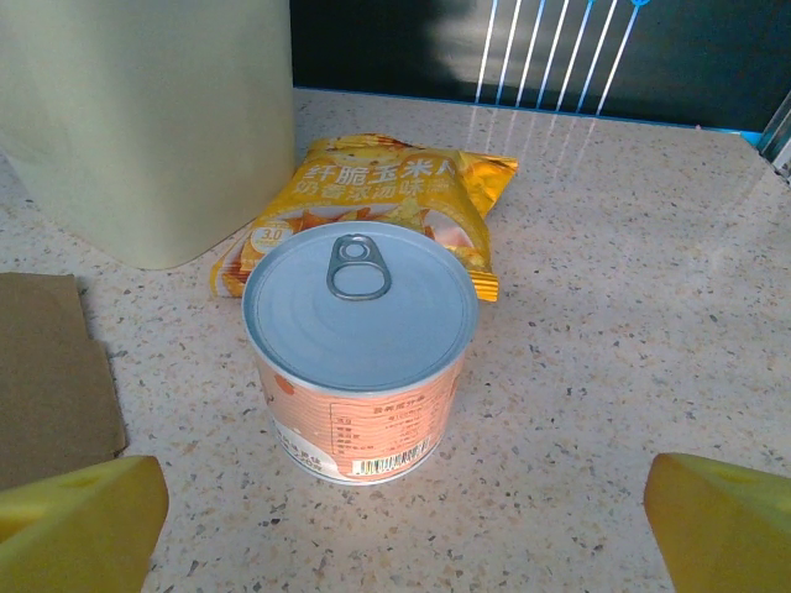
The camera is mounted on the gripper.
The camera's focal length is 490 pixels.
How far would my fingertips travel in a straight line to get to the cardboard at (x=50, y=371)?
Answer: Distance is 17.8 cm.
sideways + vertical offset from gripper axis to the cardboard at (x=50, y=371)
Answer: Move the gripper 14.5 cm to the left and 4.1 cm down.
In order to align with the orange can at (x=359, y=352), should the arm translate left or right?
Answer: Left.
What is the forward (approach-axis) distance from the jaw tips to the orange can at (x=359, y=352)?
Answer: 5.1 cm more.
